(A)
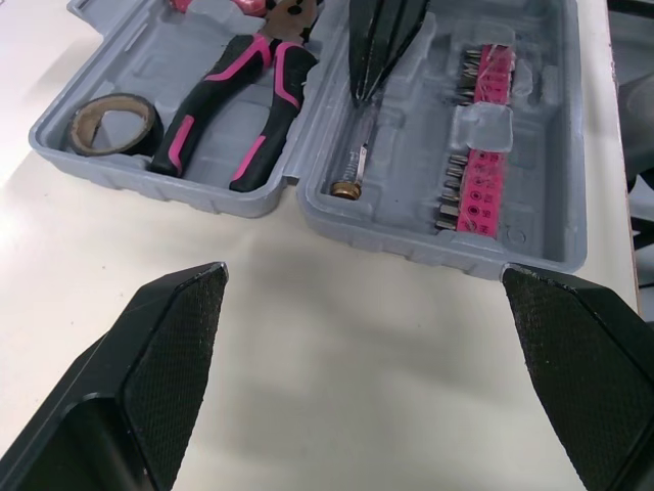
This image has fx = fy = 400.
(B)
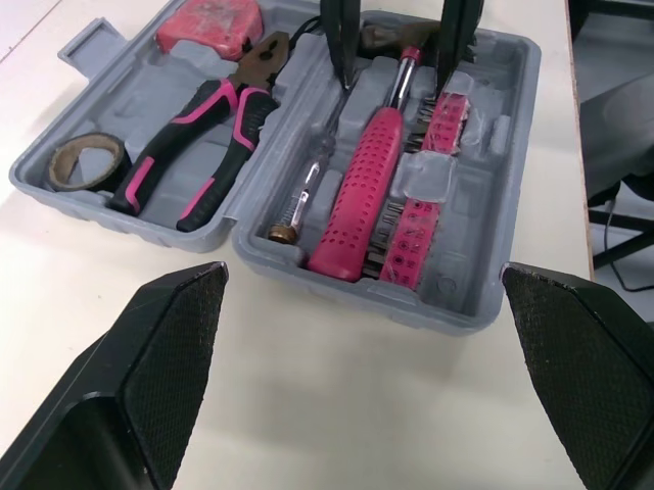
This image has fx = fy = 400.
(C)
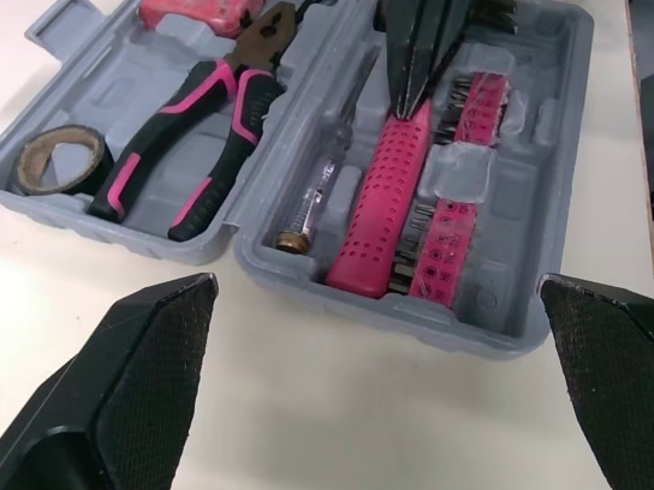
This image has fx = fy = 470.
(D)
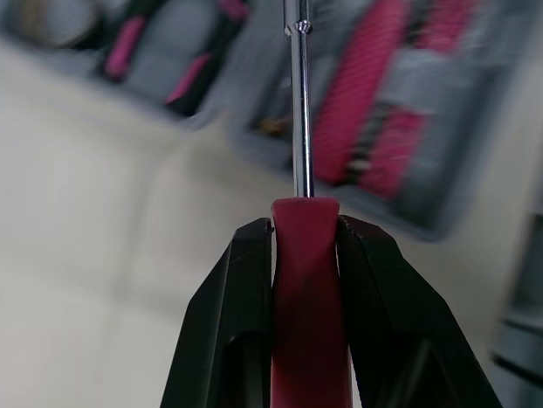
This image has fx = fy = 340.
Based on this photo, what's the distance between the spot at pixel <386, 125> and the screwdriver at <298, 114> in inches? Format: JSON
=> {"value_in": 3.3}
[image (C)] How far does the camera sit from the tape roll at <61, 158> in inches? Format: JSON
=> {"value_in": 8.9}
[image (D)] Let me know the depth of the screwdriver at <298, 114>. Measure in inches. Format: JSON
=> {"value_in": 4.0}
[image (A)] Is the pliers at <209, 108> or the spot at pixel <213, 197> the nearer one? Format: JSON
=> {"value": "spot at pixel <213, 197>"}
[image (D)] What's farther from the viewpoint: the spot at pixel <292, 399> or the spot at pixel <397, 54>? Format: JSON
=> {"value": "spot at pixel <397, 54>"}
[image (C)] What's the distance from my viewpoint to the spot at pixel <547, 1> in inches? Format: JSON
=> {"value_in": 9.7}
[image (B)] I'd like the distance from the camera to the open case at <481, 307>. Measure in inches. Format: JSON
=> {"value_in": 6.5}
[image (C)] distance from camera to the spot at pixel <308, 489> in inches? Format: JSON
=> {"value_in": 6.1}
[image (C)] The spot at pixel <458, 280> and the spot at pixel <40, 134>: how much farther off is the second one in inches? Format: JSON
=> {"value_in": 2.1}
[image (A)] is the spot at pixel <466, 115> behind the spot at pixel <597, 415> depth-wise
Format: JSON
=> {"value": true}
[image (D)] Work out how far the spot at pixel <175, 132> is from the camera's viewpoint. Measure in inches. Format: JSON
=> {"value_in": 6.8}
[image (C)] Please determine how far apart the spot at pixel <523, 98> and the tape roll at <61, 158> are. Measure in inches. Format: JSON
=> {"value_in": 8.6}
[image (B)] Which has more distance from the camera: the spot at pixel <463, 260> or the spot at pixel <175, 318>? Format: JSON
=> {"value": "spot at pixel <463, 260>"}
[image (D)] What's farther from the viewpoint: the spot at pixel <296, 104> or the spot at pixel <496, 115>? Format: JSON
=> {"value": "spot at pixel <496, 115>"}
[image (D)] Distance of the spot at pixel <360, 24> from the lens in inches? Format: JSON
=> {"value_in": 6.8}
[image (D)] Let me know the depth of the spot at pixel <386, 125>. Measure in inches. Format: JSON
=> {"value_in": 6.7}
